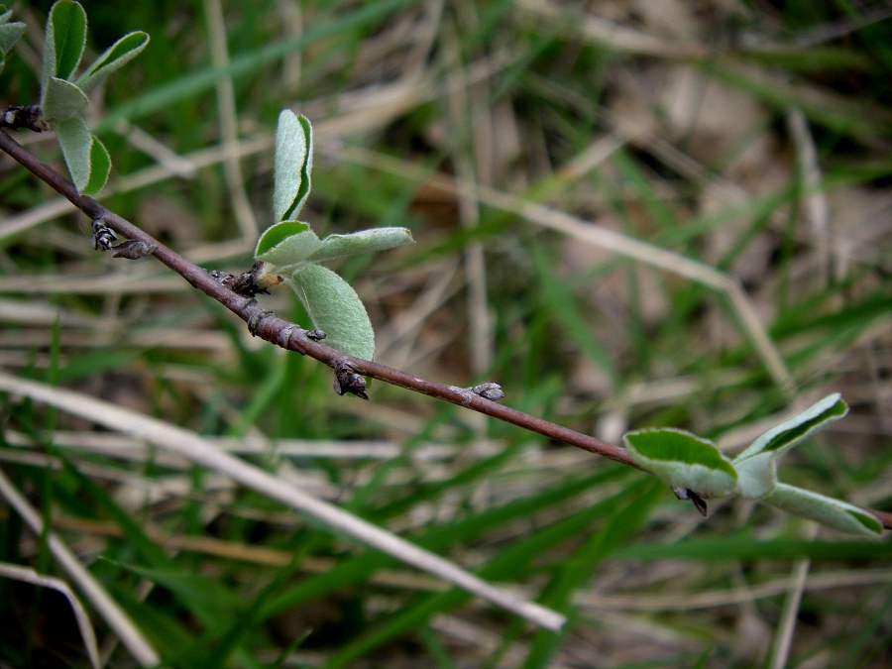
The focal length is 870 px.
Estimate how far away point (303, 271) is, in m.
0.154
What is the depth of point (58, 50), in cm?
16.0
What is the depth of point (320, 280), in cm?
15.3
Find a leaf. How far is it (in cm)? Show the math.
Position in the image: (823, 509)
Opposite edges: (768, 495), (882, 529)
Size in pixels = √((882 - 768)² + (529 - 495)²) = 119 px
True size ≈ 2.0 cm
Depth = focal length × true size / size in pixels = 870 × 2.0 / 119 = 14.6 cm
